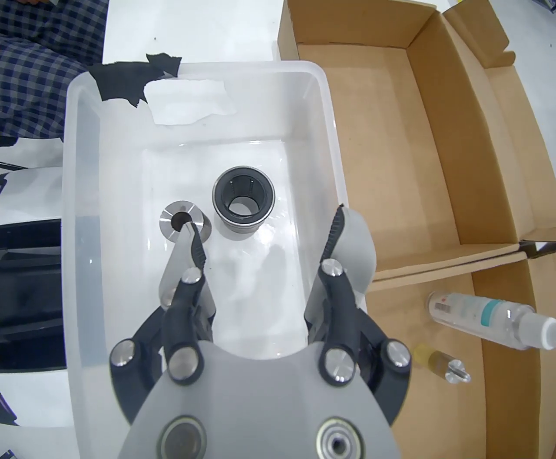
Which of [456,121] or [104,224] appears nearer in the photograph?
[104,224]

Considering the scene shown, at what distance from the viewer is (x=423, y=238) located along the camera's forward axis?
257mm

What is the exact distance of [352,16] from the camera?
250mm

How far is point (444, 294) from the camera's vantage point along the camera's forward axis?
23.1 centimetres

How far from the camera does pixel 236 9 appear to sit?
0.281 m

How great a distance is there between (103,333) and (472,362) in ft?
1.453

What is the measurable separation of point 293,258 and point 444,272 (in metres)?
0.147

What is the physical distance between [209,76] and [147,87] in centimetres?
5.0

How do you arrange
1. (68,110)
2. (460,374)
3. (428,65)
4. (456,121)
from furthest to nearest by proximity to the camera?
1. (428,65)
2. (456,121)
3. (460,374)
4. (68,110)

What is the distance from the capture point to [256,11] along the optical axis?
0.933 ft

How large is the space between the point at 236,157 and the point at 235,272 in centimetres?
13.3

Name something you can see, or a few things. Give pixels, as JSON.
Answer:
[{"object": "bearing", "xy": [243, 200]}, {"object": "collet", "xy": [184, 219]}]

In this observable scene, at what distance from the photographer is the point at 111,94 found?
0.158 metres

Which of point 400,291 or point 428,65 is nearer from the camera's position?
point 400,291

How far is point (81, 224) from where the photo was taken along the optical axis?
13.5 centimetres

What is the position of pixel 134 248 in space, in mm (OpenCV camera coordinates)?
(-146, 30, 220)

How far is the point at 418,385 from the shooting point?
0.749ft

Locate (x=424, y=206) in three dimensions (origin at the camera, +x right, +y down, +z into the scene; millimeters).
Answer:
(203, -18, 264)
